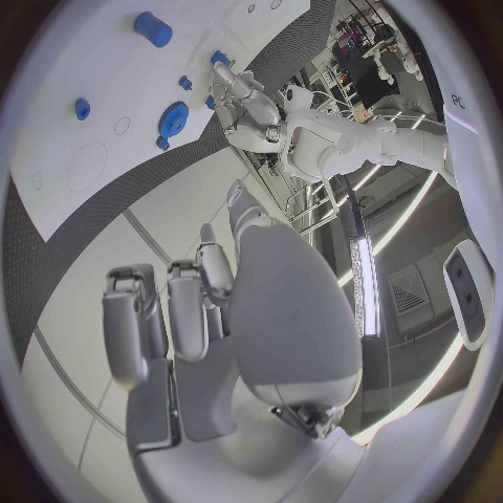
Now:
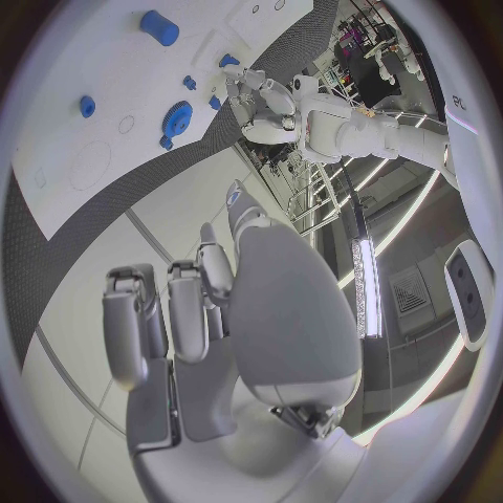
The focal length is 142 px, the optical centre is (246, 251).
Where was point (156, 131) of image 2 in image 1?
[152, 132]
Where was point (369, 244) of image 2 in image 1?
[367, 243]
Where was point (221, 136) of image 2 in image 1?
[219, 136]
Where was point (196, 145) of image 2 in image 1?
[193, 145]
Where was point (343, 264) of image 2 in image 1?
[341, 263]
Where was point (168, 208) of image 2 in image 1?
[166, 208]
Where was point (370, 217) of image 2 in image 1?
[368, 216]
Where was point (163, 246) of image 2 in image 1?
[161, 247]
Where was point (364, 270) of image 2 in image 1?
[362, 269]
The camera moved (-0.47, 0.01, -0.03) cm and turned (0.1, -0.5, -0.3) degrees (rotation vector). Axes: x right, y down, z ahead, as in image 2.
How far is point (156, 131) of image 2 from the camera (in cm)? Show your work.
In image 1: (152, 132)
Lens distortion: too large to triangulate
Estimated depth ≈ 19.0 cm
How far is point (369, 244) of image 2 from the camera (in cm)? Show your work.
In image 1: (367, 243)
Lens distortion: too large to triangulate
Estimated depth ≈ 53.1 cm
